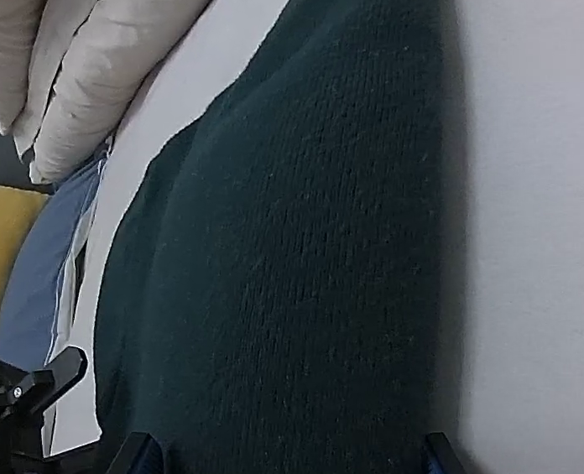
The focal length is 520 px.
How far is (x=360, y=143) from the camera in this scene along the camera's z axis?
0.13m

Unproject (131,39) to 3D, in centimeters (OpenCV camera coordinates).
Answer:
(-17.4, -22.6, 53.5)

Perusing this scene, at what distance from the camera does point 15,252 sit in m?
1.16

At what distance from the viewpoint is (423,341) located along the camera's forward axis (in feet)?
0.37

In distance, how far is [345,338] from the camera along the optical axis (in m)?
0.11

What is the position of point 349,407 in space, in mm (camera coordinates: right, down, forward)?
(12, 36, 107)

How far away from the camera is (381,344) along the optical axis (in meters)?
0.11

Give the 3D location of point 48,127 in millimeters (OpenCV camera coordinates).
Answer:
(-378, -185, 752)

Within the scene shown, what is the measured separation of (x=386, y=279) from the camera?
0.12 metres

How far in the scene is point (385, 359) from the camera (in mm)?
110

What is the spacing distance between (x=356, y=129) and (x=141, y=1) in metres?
0.45

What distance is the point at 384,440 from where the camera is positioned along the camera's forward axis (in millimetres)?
104

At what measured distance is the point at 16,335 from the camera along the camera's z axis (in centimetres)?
93.7
